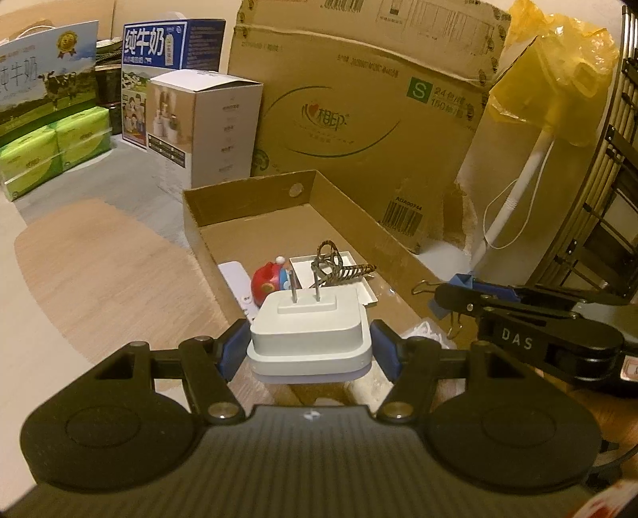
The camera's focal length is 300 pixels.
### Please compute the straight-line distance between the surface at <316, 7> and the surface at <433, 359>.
~442 mm

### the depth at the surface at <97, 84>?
~439 mm

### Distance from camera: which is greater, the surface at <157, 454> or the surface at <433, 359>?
The surface at <433, 359>

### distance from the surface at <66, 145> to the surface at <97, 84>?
~162 mm

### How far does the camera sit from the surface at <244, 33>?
~371 mm

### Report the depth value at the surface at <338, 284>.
~368 mm

